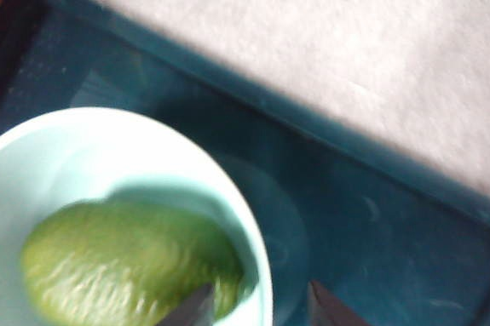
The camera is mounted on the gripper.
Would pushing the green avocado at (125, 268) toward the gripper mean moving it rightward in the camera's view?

Yes.

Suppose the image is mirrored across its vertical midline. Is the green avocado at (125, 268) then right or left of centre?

Right.

